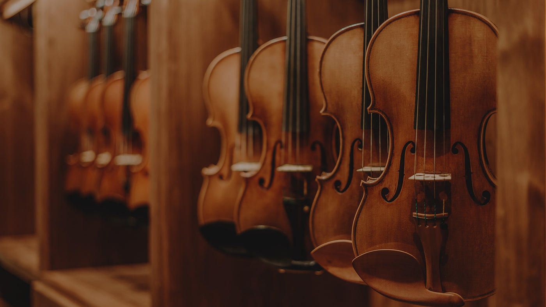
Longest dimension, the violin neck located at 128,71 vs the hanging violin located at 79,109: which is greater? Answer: the hanging violin
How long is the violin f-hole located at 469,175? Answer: 9cm
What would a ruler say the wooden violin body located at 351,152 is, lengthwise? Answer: 35cm
